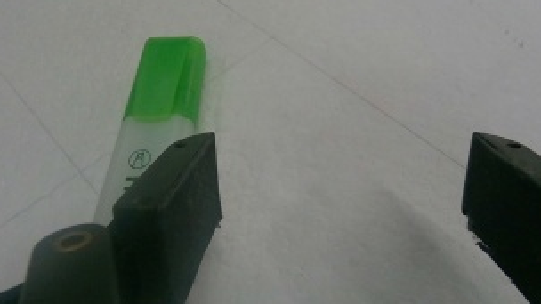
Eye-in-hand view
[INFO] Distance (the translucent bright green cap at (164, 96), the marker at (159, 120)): 10 millimeters
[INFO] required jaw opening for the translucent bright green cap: 23 millimeters
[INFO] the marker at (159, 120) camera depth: 131 millimeters
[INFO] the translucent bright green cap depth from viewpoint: 136 millimeters
